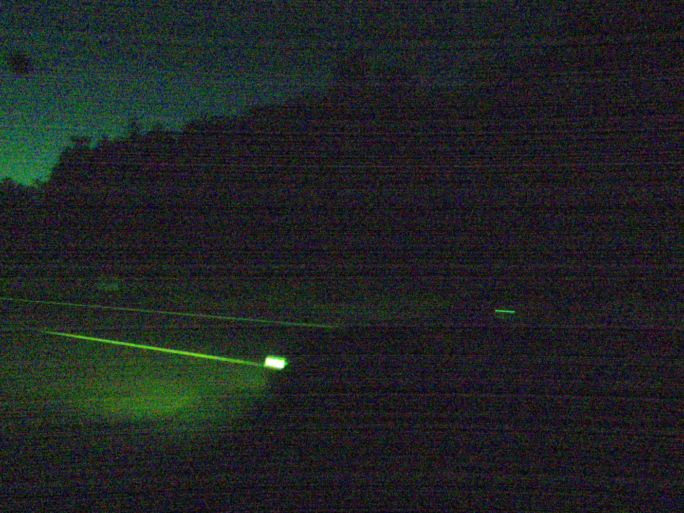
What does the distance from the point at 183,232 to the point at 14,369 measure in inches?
923

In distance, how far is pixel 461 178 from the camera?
19.4 m

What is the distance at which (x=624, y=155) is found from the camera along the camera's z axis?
27428mm

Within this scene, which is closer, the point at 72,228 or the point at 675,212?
the point at 675,212

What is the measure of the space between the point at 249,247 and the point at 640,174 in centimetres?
1766

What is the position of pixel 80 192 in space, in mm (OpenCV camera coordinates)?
(-24309, -5798, 46840)

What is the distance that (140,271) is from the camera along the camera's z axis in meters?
26.9

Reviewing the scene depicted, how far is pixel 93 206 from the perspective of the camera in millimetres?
39051

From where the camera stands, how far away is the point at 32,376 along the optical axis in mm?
6800

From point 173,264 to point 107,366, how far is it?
20.8 m

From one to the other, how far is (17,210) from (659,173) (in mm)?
59812

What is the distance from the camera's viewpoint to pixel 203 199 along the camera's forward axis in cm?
3076

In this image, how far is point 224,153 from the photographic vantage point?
46.5 m

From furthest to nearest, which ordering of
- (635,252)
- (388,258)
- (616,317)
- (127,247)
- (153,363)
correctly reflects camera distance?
(127,247) > (388,258) > (635,252) > (153,363) > (616,317)

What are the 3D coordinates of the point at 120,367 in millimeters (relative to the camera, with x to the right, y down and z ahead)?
(-3268, 1583, 7411)

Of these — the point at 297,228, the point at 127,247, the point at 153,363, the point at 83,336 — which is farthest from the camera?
the point at 127,247

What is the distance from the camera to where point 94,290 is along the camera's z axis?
78.8 feet

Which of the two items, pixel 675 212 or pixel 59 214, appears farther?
pixel 59 214

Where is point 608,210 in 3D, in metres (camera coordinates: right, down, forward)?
(9.30, -1.54, 15.95)

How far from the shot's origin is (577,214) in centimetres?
1611

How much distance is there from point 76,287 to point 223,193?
33.7 feet

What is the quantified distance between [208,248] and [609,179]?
19.9m

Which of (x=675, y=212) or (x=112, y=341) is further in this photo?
(x=675, y=212)
